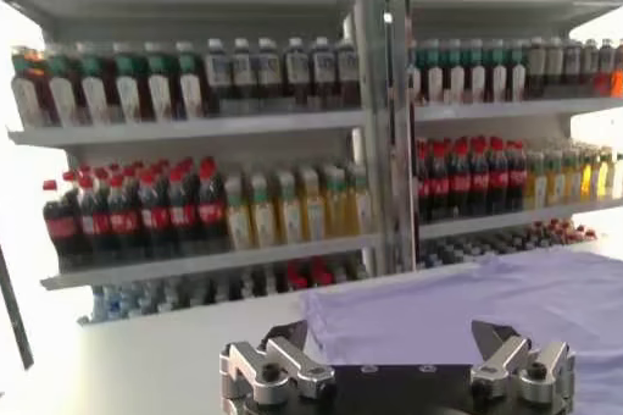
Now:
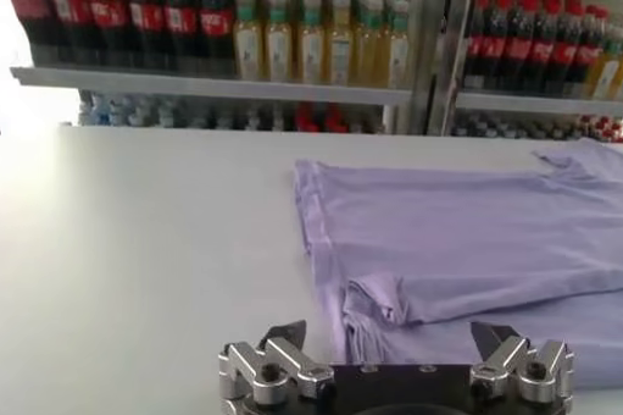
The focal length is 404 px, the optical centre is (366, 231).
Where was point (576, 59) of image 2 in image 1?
[510, 181]
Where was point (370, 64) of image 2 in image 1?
[341, 218]
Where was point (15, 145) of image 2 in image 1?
[68, 348]
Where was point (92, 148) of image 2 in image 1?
[128, 338]
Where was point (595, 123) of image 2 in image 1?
[547, 226]
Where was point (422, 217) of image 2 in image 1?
[397, 344]
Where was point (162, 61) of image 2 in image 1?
[168, 250]
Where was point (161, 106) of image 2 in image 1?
[166, 286]
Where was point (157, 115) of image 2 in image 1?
[164, 294]
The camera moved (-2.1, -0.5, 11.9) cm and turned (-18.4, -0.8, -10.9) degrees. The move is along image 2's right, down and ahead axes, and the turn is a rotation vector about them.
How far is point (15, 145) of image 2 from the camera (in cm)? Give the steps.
Match in image 1: (68, 348)
Lens distortion: small
With the camera's turn undone = (68, 348) rotated by (18.4, 0.8, 10.9) degrees = (78, 160)
Parallax in x = 78 - 15 = 63 px
Pixels from centre = 78 - 366 = -288 px
Depth = (focal length * move right - pixels from centre * move ahead) / parallax = (404 * (-2.1) - (-288) * 11.9) / 63 = (-848.4 - (-3427.2)) / 63 = 2578.8 / 63 = 40.9 cm
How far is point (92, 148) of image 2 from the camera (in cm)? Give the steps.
Match in image 1: (128, 338)
Lens distortion: small
With the camera's turn undone = (128, 338) rotated by (18.4, 0.8, 10.9) degrees = (136, 161)
Parallax in x = 136 - 92 = 44 px
Pixels from centre = 136 - 366 = -230 px
Depth = (focal length * move right - pixels from centre * move ahead) / parallax = (404 * (-2.1) - (-230) * 11.9) / 44 = (-848.4 - (-2737)) / 44 = 1888.6 / 44 = 42.9 cm
